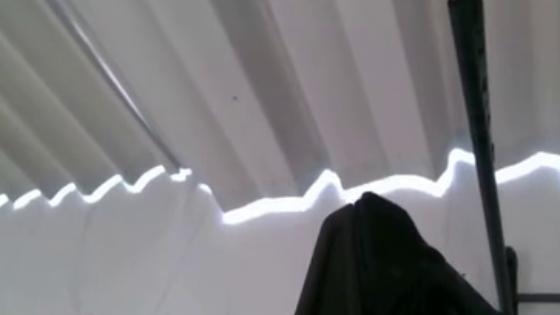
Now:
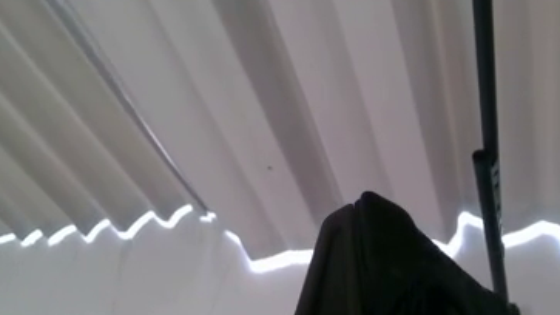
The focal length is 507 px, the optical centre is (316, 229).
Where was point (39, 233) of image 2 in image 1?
[4, 198]
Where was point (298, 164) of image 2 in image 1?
[264, 96]
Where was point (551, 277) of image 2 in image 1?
[552, 211]
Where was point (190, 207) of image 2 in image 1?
[161, 168]
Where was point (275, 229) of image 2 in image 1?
[248, 174]
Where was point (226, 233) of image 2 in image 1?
[198, 187]
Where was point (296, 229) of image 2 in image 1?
[270, 173]
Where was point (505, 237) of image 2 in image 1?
[499, 171]
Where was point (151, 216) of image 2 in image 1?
[118, 181]
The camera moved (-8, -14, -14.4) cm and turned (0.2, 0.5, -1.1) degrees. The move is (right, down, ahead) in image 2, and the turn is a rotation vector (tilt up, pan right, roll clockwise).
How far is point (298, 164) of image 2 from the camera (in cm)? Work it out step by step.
Same point in image 1: (264, 96)
Lens distortion: small
Corrected for the turn = (264, 96) rotated by (-0.2, -0.5, 1.1) degrees = (262, 97)
Shift in y = 97 - 164 = -67 px
Pixels from centre = 97 - 229 = -132 px
Depth = (focal length * move down - pixels from centre * move ahead) / shift = (507 * (-14) - (-132) * (-14.4)) / (-67) = (-7098 - 1900.8) / (-67) = -8998.8 / (-67) = 134.3 cm
